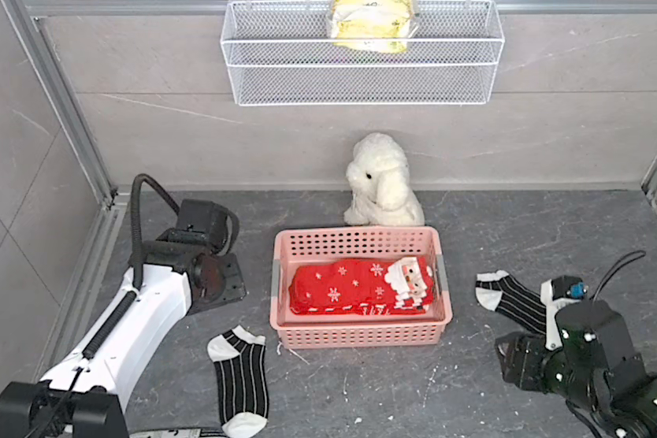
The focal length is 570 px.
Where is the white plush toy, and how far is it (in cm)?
(376, 175), 99.3 cm
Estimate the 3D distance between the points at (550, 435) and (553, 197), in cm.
52.7
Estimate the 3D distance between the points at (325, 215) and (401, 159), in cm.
25.1
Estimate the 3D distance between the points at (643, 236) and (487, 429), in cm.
54.5
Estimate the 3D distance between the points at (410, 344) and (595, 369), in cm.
39.8
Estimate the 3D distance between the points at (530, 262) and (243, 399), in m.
0.592
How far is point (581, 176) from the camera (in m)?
1.256
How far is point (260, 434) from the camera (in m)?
0.895
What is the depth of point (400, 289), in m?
0.997
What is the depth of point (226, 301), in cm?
81.1
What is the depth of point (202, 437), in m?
0.859
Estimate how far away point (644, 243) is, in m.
1.146
